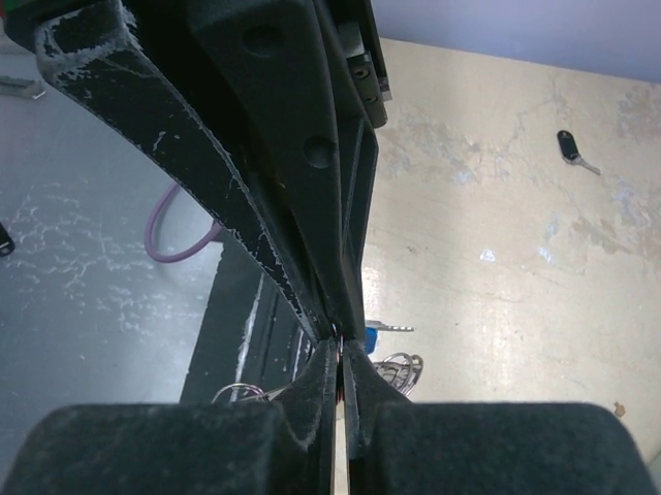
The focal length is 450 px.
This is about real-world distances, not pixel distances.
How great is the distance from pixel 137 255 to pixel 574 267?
0.488 meters

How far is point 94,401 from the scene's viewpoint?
0.412 m

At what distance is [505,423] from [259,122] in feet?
0.282

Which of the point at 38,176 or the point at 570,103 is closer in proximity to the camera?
the point at 38,176

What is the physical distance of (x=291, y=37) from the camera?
8.5 cm

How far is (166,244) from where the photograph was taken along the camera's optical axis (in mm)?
488

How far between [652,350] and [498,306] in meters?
0.172

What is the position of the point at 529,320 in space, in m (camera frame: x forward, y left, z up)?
(0.475, -0.215, -0.079)

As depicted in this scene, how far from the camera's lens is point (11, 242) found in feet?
1.554

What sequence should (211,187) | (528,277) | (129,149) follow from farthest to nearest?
(129,149), (528,277), (211,187)

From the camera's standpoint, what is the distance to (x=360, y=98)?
13.6 centimetres

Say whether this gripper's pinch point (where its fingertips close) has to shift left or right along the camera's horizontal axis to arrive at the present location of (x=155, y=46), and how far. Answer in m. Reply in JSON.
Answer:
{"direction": "left", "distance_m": 0.037}

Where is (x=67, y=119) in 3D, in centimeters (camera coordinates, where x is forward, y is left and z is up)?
(55.6, 32.1, 15.7)

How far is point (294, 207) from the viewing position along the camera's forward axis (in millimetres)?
122

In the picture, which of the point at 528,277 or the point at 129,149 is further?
the point at 129,149

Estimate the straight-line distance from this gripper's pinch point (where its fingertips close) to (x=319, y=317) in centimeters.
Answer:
1.6

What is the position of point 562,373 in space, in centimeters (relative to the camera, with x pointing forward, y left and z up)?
(45.0, -23.9, -13.0)

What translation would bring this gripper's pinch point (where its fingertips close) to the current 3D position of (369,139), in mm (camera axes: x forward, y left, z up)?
(19, -11, 77)

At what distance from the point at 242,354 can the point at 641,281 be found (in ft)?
1.501

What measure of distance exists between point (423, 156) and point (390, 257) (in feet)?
0.500

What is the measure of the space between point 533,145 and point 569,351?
0.905ft

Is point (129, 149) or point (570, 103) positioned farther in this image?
point (570, 103)

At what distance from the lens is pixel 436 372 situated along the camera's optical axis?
445 mm

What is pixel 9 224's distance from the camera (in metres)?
0.488

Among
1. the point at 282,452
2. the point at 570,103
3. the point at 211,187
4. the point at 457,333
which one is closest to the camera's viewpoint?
the point at 282,452

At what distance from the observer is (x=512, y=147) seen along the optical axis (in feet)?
1.914

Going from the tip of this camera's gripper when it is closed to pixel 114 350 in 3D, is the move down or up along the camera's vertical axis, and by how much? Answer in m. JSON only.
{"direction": "down", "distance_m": 0.061}
